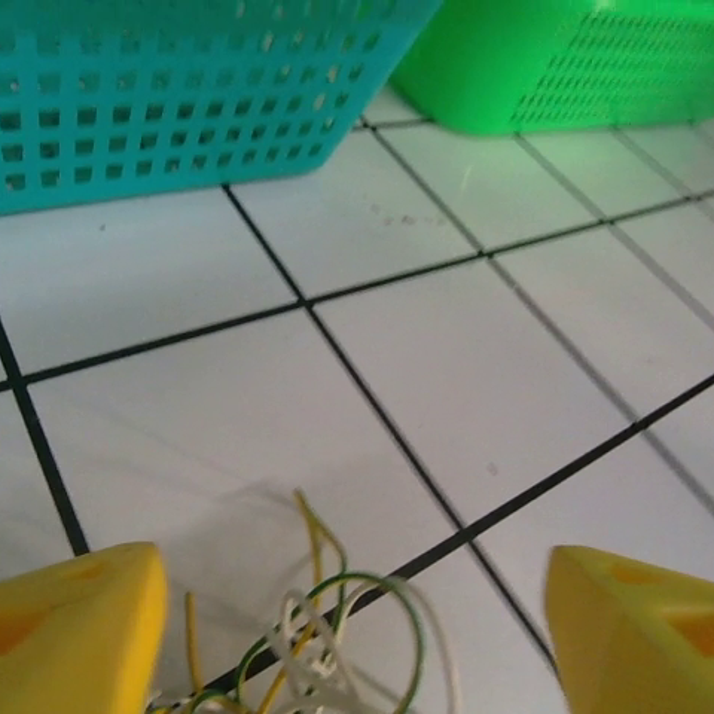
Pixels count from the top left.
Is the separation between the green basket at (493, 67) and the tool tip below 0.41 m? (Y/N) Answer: Y.
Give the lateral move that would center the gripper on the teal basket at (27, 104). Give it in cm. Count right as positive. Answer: -9.1
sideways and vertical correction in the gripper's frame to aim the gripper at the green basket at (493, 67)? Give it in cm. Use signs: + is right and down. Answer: 7.2, -7.3
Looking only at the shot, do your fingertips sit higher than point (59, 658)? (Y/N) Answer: Y.
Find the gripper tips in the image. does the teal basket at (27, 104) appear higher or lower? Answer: Higher.
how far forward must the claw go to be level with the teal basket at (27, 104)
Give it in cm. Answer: 10.9
